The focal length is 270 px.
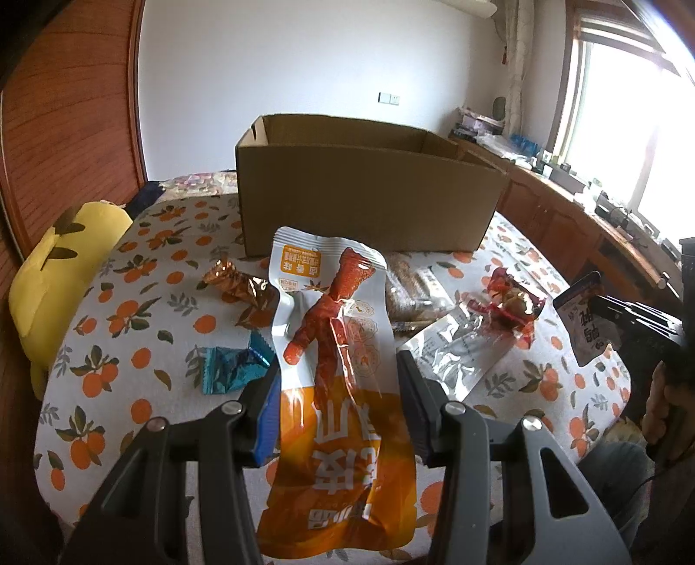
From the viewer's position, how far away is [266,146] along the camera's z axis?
0.193 m

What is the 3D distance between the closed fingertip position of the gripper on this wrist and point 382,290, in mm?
39

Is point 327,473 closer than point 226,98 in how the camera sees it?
Yes

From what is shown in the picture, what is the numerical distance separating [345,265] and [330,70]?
6.475ft

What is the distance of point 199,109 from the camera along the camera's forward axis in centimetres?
136.5

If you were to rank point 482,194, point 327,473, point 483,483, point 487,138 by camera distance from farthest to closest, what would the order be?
point 487,138, point 482,194, point 327,473, point 483,483

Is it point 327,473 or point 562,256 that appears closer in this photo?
point 327,473

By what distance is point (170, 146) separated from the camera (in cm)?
147.4

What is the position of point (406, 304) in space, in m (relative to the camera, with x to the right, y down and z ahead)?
(0.050, 0.013, 0.218)

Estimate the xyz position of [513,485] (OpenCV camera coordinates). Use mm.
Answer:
(46, 54, 47)

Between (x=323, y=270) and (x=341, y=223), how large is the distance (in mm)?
141

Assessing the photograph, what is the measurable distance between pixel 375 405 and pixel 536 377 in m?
0.201

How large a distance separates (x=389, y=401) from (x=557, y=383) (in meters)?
0.220

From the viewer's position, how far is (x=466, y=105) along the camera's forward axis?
1.687 meters

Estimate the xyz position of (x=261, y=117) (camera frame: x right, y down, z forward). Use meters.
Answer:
(-0.133, -0.271, 0.345)

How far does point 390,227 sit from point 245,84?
6.091 ft

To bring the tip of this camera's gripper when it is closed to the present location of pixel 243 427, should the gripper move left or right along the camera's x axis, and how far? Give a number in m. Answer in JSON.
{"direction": "left", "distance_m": 0.030}

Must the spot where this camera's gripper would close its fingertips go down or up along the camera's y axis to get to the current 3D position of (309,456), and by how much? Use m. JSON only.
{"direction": "down", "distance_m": 0.027}

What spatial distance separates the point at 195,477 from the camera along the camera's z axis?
11.3 centimetres

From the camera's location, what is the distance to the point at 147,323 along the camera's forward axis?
18.9 centimetres

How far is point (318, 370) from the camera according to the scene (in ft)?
0.346

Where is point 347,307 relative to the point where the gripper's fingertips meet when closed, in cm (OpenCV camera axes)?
(0.1, -2.6, -0.6)

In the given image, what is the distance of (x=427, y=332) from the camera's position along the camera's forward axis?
20.8cm

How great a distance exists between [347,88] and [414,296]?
193.4 centimetres

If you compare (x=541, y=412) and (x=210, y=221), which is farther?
(x=210, y=221)

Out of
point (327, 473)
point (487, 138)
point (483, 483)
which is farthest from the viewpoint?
point (487, 138)

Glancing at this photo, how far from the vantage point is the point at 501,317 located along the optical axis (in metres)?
0.224
